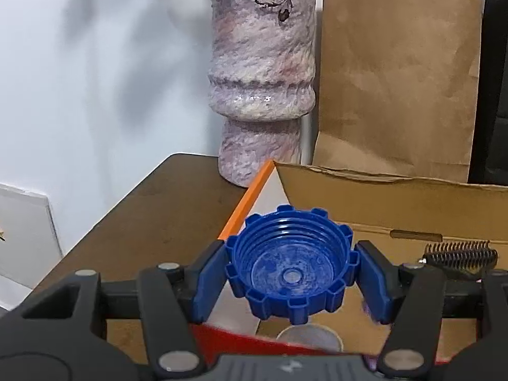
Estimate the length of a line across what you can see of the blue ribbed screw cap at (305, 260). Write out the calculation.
True size ~ 4.7 cm
Edge pixels: (227, 280), (354, 249)
Size in pixels = sqrt((354 - 227)**2 + (280 - 249)**2) = 131 px
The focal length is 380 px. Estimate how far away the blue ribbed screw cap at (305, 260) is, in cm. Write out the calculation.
Depth = focal length * true size / size in pixels = 380 * 4.7 / 131 = 13.6 cm
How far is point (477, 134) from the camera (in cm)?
45.4
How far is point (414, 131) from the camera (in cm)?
46.0
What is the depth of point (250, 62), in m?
0.410
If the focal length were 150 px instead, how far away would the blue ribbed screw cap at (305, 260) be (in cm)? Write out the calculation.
Depth = focal length * true size / size in pixels = 150 * 4.7 / 131 = 5.4 cm
